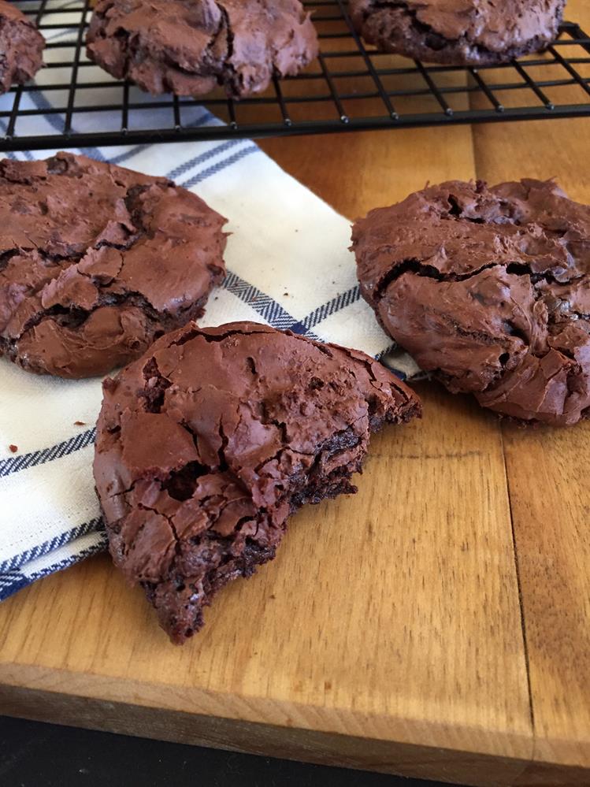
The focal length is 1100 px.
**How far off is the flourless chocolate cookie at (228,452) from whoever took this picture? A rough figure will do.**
Approximately 27 cm

